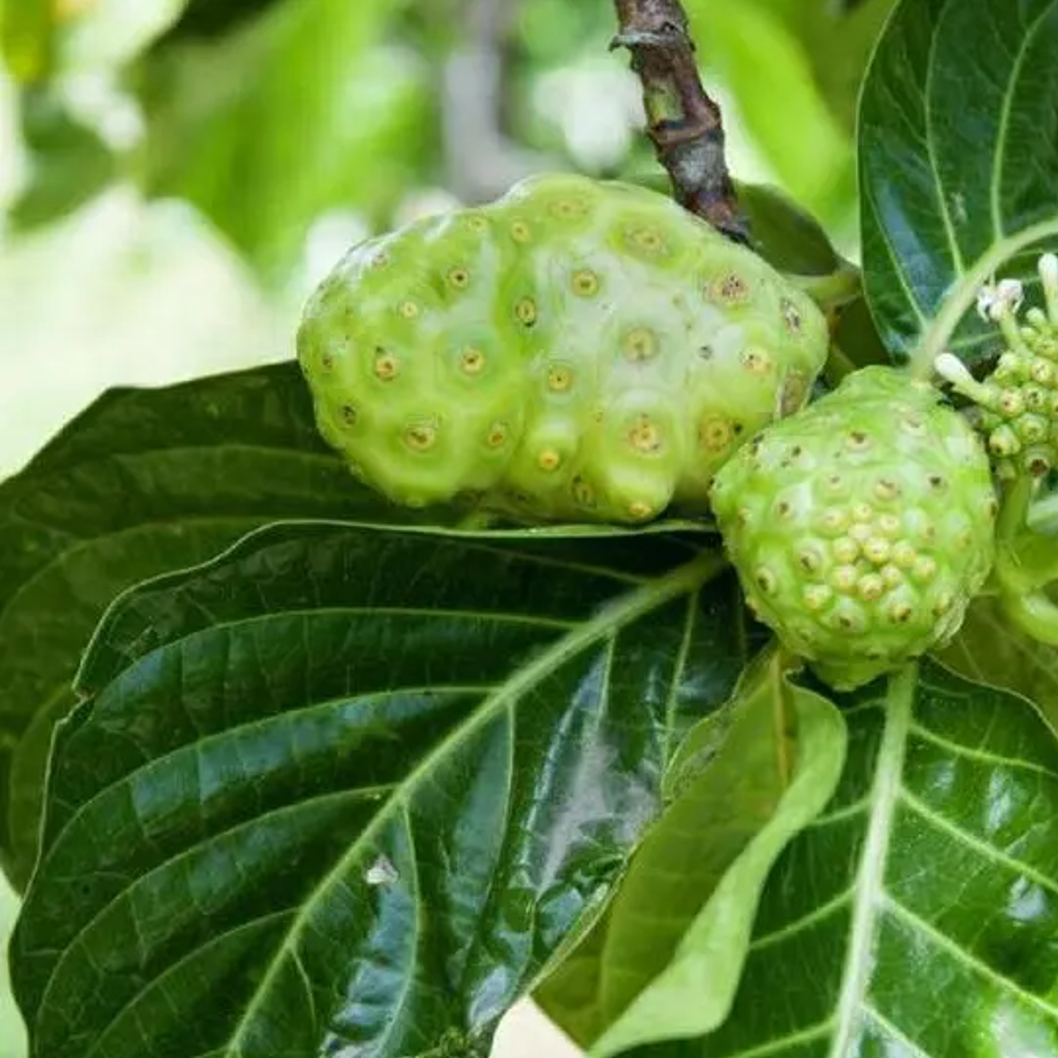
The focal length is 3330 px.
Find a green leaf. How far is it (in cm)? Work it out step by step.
Location: (697, 850)
Edges: (568, 1035), (811, 693)
Size in the image = √((811 - 568)² + (1035 - 693)²) = 420 px
True size ≈ 7.4 cm
Depth = focal length · true size / size in the image = 3330 · 7.4 / 420 = 58.7 cm
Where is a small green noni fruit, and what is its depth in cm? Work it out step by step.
Location: (556, 356)
Edges: (301, 364), (823, 344)
Size in the image = √((823 - 301)² + (364 - 344)²) = 522 px
True size ≈ 7.9 cm
Depth = focal length · true size / size in the image = 3330 · 7.9 / 522 = 50.4 cm
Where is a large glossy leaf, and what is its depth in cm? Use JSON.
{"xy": [318, 876], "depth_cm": 53.0}
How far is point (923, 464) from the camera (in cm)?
48.9
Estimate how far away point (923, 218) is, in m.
0.575
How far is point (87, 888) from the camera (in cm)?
52.7
